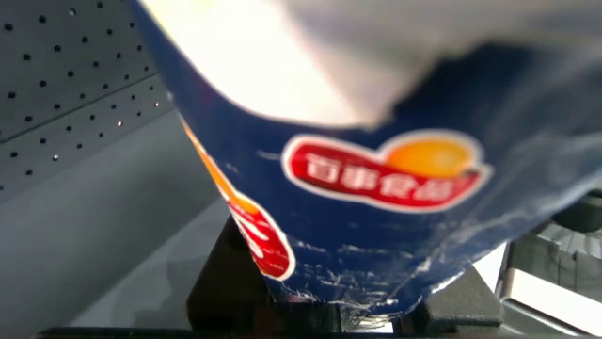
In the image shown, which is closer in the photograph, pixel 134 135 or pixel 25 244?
pixel 25 244

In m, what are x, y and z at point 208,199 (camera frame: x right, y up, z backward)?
(-0.093, -0.026, -0.312)

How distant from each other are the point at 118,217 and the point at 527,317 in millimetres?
523

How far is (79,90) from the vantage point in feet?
1.002

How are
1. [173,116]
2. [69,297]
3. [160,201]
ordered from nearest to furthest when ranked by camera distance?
1. [69,297]
2. [160,201]
3. [173,116]

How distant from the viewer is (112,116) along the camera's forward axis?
345 millimetres

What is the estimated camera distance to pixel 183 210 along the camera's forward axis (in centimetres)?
29.9

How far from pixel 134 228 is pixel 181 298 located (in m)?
0.084

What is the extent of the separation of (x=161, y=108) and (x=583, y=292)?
63.3 centimetres

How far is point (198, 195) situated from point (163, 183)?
0.042m

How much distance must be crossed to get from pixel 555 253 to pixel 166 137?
1.959 ft

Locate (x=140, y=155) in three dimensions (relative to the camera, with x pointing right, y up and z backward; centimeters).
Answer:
(-17.9, 2.0, -34.3)

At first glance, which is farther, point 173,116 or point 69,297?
point 173,116

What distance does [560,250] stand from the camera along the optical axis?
0.483 m

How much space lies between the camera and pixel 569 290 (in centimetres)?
43.3

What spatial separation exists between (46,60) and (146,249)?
0.625 feet

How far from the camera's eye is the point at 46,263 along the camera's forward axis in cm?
24.5

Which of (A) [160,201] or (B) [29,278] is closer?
(B) [29,278]

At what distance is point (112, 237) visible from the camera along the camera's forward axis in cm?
26.8

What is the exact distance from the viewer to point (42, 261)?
9.67 inches

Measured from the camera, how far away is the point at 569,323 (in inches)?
15.60

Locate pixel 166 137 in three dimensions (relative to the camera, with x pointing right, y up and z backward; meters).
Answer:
(-0.162, 0.045, -0.372)

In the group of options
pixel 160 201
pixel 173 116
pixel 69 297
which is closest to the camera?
pixel 69 297
